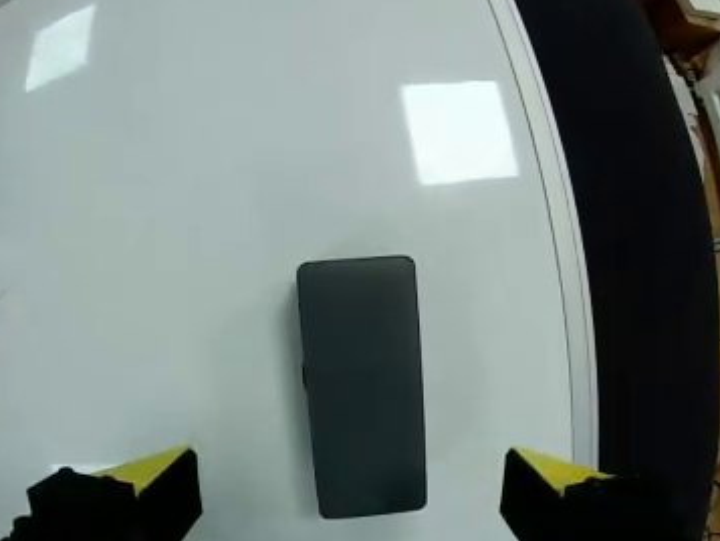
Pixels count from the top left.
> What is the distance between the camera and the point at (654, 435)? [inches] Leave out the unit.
8.0
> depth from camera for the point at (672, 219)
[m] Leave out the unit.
0.215
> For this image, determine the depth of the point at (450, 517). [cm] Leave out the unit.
19.7
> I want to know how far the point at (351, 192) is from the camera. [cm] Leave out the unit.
20.6
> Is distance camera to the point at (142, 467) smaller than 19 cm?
Yes
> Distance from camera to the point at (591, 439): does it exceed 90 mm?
Yes
